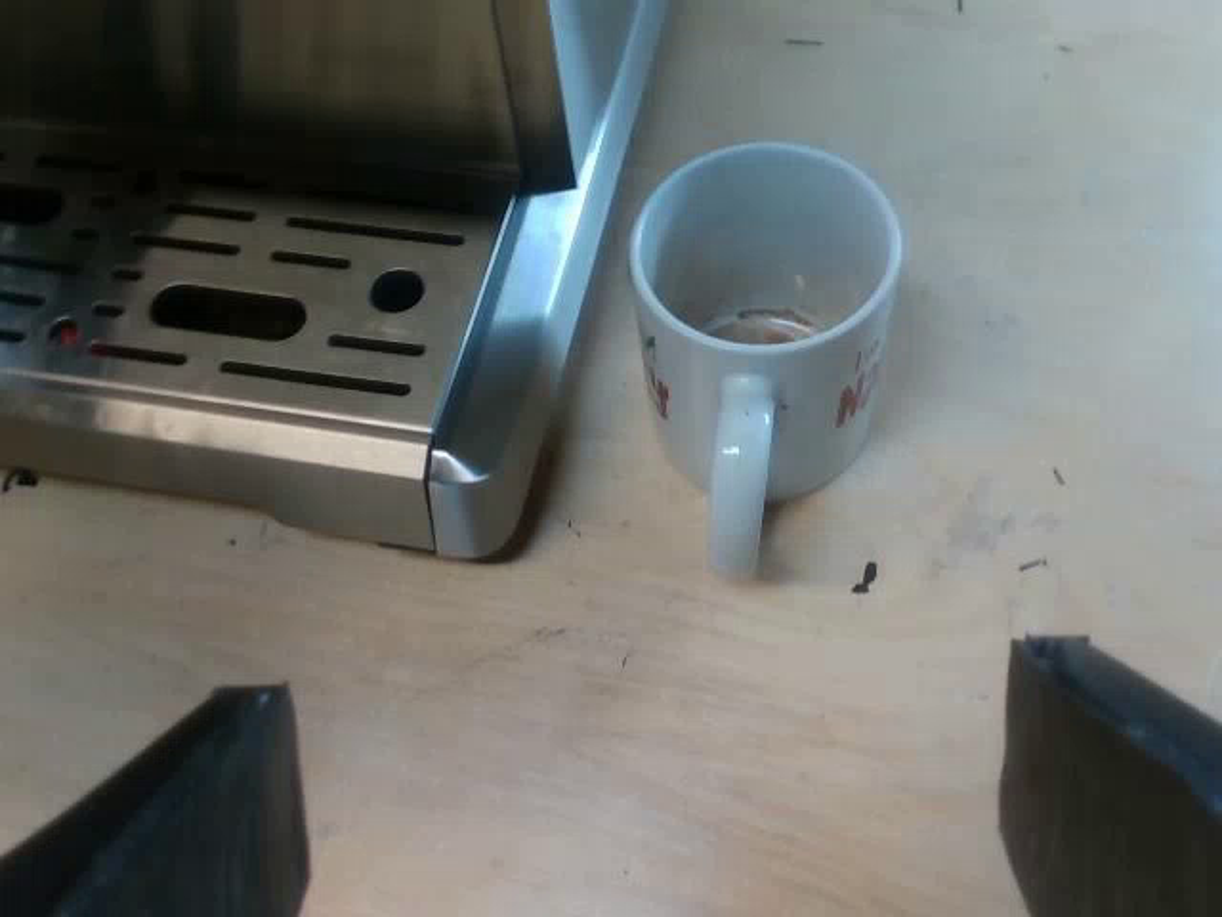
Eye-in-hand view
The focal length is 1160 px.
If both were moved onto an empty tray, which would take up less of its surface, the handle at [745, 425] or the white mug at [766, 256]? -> The handle.
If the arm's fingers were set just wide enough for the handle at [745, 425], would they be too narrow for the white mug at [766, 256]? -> Yes.
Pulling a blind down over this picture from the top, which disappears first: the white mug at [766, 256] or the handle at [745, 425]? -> The white mug.
